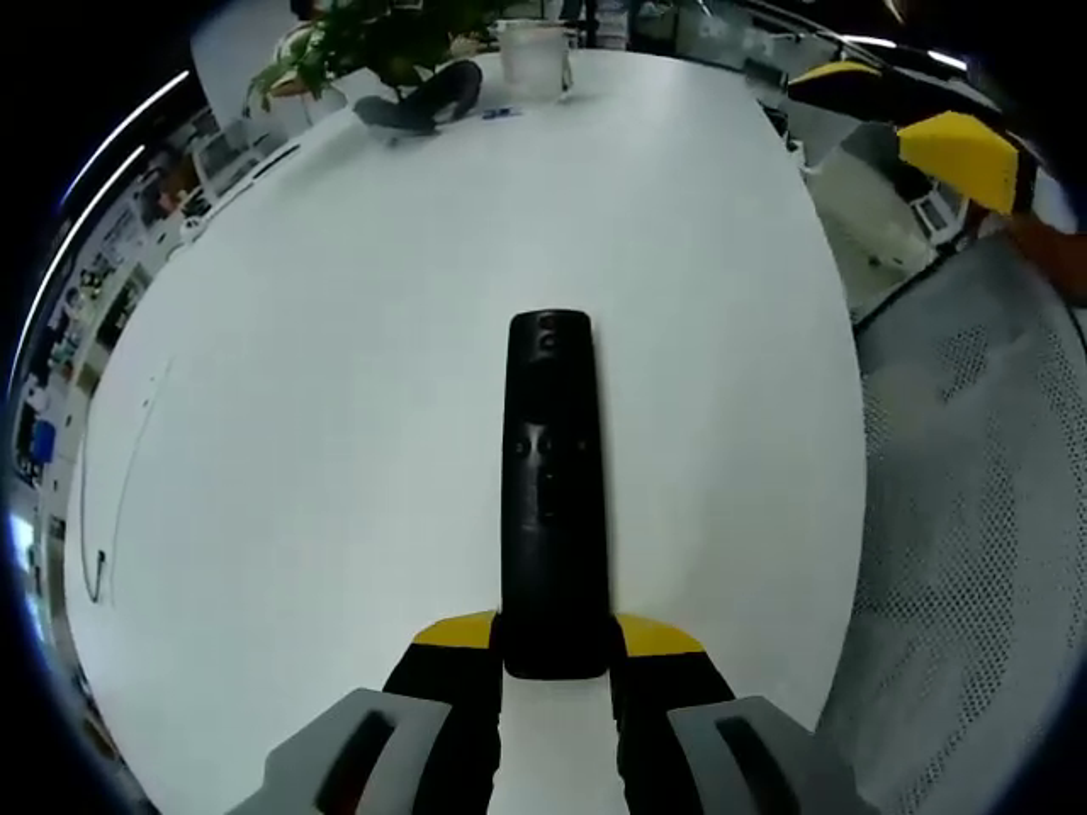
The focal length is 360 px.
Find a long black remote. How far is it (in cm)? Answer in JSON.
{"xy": [552, 484], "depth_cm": 12.3}
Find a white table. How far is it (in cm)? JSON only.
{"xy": [340, 425], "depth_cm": 15.9}
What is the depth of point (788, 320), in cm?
17.8
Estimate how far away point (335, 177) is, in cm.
28.2
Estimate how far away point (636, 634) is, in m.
0.09
